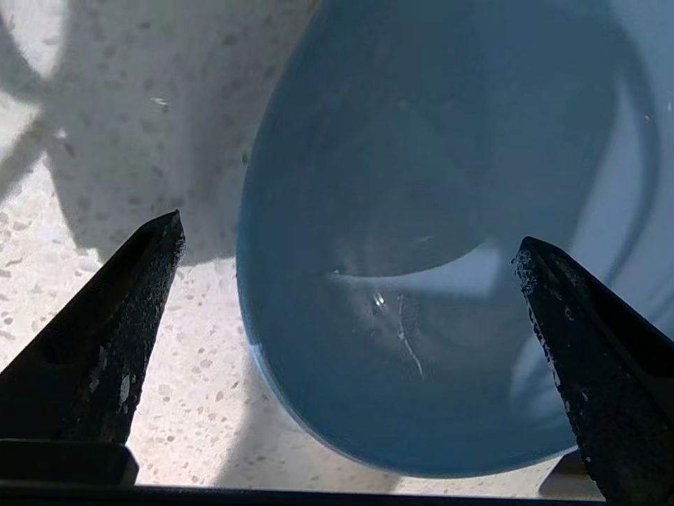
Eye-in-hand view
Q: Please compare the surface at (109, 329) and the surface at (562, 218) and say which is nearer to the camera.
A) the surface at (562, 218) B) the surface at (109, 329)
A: B)
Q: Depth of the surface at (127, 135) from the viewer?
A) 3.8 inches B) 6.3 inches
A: A)
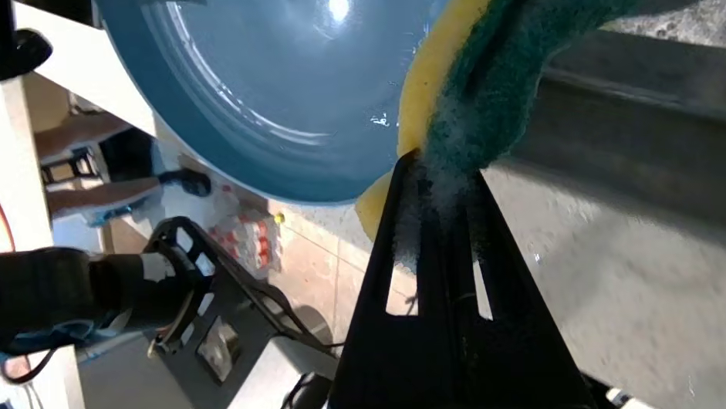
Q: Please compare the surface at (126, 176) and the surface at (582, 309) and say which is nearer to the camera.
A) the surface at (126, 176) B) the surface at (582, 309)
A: B)
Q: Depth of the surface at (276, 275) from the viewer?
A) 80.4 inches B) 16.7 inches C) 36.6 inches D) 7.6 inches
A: A)
